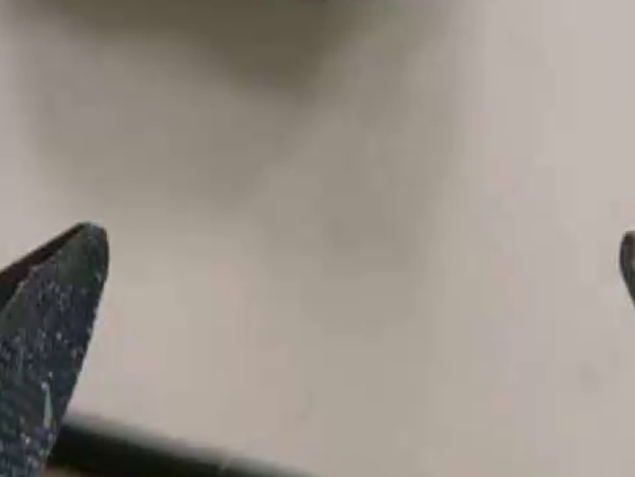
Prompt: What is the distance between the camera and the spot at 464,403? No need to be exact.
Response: about 53 cm

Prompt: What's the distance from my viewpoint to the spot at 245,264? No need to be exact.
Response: about 52 cm

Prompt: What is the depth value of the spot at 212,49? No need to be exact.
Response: about 45 cm

